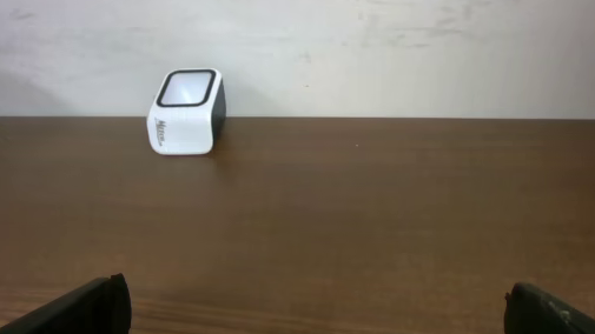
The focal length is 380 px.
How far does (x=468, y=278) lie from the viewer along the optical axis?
12.43 inches

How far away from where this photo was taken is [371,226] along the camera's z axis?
1.251 ft

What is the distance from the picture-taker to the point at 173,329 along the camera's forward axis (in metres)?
0.291

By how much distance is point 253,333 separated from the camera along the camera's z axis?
0.930 feet

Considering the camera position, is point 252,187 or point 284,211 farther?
point 252,187

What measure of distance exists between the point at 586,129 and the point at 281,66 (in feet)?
1.517

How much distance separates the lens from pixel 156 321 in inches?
11.77

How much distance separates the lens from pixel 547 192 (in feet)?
1.359

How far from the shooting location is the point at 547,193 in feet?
1.351

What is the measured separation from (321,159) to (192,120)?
0.179m

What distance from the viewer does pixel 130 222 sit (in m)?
0.413

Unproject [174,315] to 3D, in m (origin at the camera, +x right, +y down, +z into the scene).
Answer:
(-0.096, 0.117, 0.302)

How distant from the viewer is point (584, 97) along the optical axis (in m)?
0.555

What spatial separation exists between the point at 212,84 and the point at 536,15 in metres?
0.463

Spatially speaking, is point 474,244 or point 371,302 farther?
point 474,244

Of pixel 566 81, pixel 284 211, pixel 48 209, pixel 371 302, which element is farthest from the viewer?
pixel 566 81

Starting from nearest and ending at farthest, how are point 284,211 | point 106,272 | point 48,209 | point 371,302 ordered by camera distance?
point 371,302
point 106,272
point 284,211
point 48,209

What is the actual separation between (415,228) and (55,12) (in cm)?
63.1

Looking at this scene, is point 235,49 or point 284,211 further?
point 235,49

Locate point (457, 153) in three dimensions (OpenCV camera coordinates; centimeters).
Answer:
(21.3, -1.8, 50.1)

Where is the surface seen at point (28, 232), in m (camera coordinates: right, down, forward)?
(-0.282, 0.069, 0.407)

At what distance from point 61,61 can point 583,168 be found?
2.604 feet

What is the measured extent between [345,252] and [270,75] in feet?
1.160
